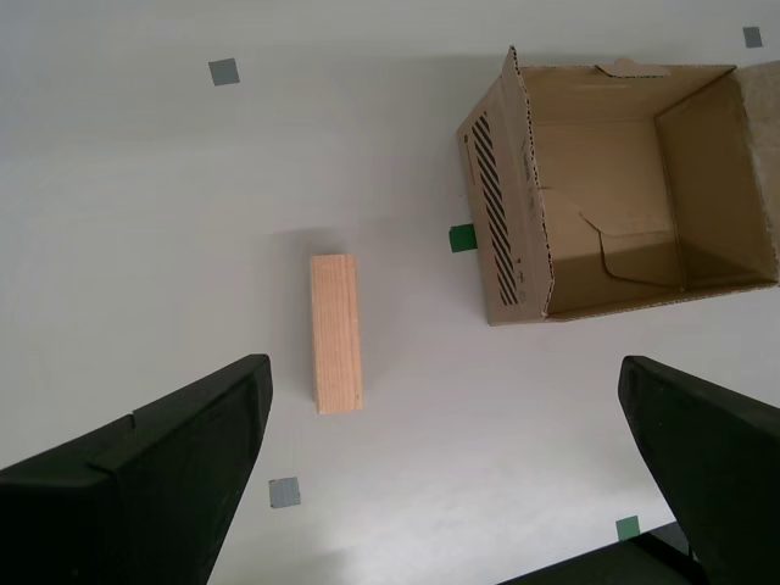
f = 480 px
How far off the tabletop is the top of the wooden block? It reaches 58 mm.
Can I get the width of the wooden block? Something like 37 mm.
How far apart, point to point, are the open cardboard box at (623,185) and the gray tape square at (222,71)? That's roughly 418 mm.
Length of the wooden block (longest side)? About 124 mm.
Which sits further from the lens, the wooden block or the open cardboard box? The open cardboard box is more distant.
